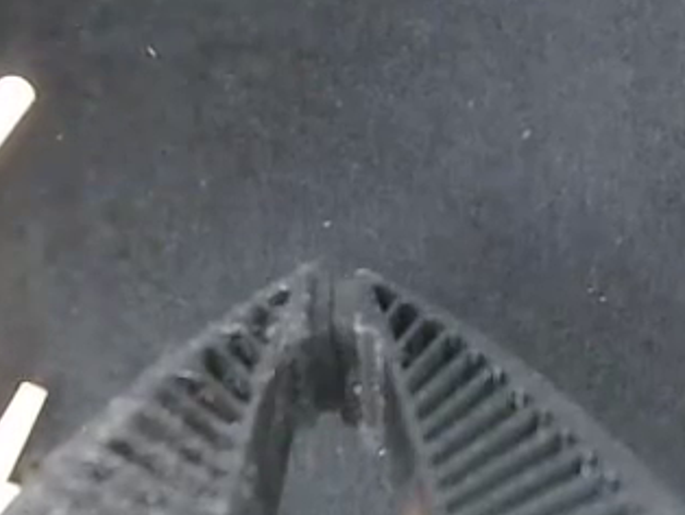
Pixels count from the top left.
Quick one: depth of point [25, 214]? That's 161 mm.
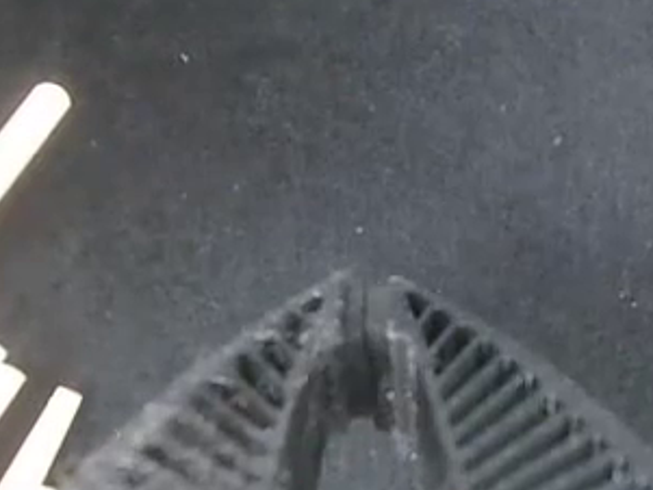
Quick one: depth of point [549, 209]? That's 155 mm.
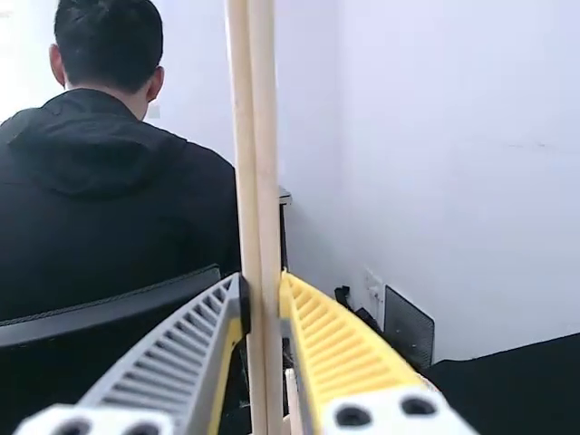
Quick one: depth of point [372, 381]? That's 84 mm.
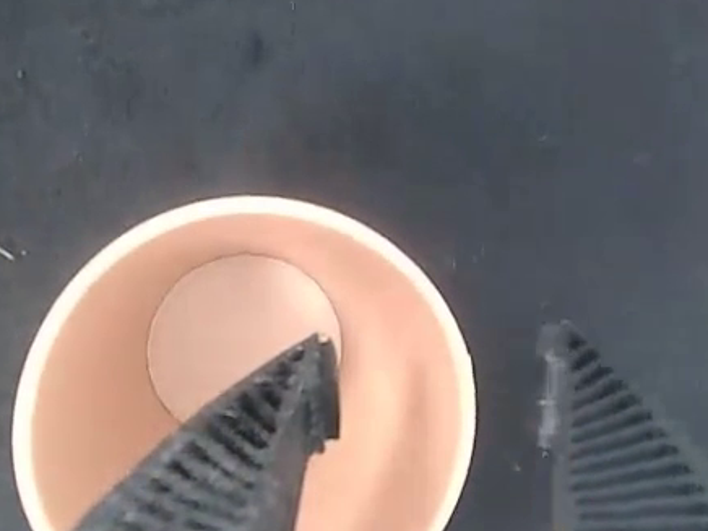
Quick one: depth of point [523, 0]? That's 229 mm.
